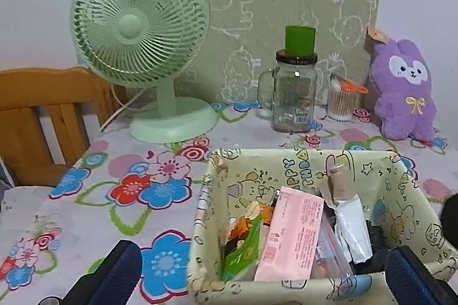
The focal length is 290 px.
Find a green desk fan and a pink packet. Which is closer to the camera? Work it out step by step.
Green desk fan: at (140, 14), depth ≈ 32.9 cm
Pink packet: at (286, 257), depth ≈ 20.7 cm
Compare the depths: 20.7 < 32.9
Closer to the camera: pink packet
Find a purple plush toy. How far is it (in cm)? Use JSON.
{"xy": [400, 78], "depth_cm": 50.2}
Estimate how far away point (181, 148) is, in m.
0.474
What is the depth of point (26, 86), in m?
0.565
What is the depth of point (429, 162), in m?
0.458
